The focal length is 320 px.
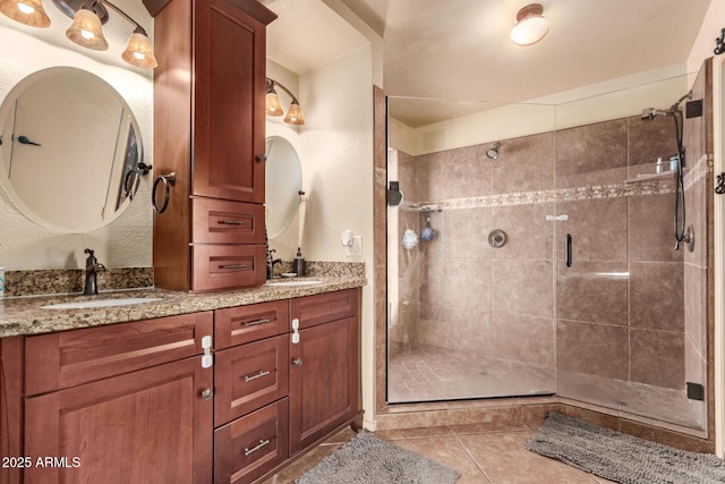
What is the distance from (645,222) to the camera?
239 centimetres

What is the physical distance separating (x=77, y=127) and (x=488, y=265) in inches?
116

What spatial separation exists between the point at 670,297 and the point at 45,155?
12.0 ft

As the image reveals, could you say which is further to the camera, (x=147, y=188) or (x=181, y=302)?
(x=147, y=188)

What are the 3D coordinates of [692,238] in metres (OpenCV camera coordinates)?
(2.07, -0.02, 2.02)

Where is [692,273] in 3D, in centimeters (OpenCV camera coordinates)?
(206, 20, 202)

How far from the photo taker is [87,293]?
4.42 ft

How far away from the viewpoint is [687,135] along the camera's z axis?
2.04 metres

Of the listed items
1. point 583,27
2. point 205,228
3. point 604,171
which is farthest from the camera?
point 604,171

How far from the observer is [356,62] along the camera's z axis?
83.9 inches

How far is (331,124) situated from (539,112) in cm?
183

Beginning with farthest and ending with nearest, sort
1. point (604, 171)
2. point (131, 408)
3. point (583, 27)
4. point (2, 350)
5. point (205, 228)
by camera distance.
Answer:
point (604, 171) > point (583, 27) > point (205, 228) > point (131, 408) > point (2, 350)

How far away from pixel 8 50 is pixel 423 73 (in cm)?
248

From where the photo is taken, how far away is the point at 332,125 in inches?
88.4

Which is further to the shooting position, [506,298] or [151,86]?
[506,298]

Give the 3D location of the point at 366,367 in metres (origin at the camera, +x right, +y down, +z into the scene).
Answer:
(0.03, 0.80, 2.05)

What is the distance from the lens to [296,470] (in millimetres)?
1618

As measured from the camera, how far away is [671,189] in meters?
2.22

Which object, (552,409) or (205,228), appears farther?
(552,409)

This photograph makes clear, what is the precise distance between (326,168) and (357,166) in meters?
0.27

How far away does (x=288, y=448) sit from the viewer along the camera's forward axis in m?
1.55

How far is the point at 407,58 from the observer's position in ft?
8.18

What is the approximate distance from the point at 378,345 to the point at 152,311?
1.36 m
